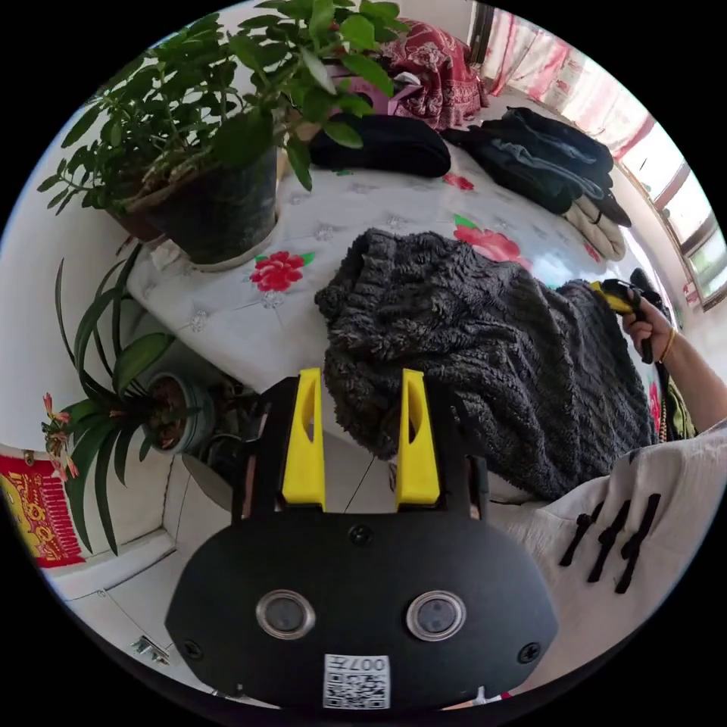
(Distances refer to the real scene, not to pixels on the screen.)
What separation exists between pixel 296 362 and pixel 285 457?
0.484 ft

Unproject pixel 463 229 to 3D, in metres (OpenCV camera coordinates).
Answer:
(0.150, -0.220, 0.269)

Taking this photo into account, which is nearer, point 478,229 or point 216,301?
point 216,301

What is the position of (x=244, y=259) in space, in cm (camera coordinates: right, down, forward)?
(-15.9, -14.6, 22.9)

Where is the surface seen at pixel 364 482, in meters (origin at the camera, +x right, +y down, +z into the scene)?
(-0.009, 0.470, 0.828)

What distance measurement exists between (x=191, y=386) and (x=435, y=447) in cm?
64.3

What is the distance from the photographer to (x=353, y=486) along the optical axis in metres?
0.820

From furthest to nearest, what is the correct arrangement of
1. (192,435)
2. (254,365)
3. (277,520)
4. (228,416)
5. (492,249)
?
(228,416), (192,435), (492,249), (254,365), (277,520)

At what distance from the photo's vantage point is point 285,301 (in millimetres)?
222

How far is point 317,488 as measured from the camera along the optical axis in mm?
62

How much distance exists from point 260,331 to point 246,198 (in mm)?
146

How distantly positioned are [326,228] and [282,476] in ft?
1.001

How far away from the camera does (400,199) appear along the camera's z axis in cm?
27.8

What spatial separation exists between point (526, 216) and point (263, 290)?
52.8cm

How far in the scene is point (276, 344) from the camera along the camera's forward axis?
0.690 ft

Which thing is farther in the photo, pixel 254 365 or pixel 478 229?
pixel 478 229

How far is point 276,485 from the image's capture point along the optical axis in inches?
2.41

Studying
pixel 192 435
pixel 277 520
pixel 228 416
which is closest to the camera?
pixel 277 520

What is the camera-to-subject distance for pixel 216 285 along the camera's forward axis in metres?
0.225

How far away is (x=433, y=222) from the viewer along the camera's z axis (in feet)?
0.881

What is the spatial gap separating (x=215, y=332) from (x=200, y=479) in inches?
20.75

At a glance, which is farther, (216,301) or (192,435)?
(192,435)

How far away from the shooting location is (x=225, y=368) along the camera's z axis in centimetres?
22.2
